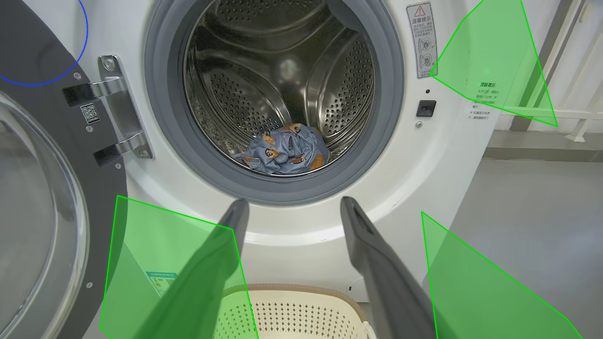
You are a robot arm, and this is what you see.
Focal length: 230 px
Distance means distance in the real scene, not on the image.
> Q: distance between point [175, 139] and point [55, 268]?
7.3 in.
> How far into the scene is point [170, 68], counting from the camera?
11.2 in.
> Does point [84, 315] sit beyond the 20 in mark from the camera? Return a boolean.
False
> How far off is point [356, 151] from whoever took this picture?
13.5 in.
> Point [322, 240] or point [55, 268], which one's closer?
Point [55, 268].
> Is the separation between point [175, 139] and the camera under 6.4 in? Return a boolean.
False
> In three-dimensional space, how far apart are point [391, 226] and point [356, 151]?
5.6 in.
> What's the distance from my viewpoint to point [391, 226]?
14.9 in.
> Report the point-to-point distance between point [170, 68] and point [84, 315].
12.1 in.
